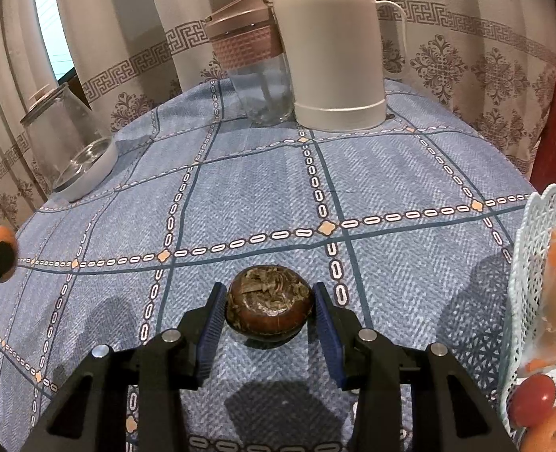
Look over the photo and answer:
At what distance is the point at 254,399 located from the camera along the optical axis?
98mm

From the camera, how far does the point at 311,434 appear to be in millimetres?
81

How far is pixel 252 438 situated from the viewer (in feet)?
0.271

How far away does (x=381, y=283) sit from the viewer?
0.128 metres

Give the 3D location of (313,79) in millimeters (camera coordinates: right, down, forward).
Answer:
(41, -162, 235)

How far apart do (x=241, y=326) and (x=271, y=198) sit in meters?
0.112

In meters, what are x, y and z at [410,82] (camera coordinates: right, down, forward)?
(0.286, -0.306, 0.402)

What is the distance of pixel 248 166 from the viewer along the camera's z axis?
0.773 feet

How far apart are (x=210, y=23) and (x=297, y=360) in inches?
12.91

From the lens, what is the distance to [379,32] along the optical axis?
7.53 inches

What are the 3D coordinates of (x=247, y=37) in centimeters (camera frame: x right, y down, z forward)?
(-3.2, -21.2, 21.4)

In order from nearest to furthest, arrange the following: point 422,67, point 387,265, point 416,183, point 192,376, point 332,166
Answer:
point 192,376 < point 387,265 < point 416,183 < point 332,166 < point 422,67

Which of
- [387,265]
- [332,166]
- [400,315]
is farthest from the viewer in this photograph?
[332,166]

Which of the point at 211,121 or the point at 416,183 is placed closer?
the point at 416,183

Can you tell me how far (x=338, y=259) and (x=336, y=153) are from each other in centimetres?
11.8

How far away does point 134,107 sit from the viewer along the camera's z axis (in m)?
0.437

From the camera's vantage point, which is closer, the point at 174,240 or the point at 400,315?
the point at 400,315

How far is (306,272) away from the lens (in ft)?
0.473

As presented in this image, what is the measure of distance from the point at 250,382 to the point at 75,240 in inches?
10.42

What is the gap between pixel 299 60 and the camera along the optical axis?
0.228 m

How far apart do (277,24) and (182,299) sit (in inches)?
11.61

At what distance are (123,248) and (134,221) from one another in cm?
3.3

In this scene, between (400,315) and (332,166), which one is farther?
(332,166)
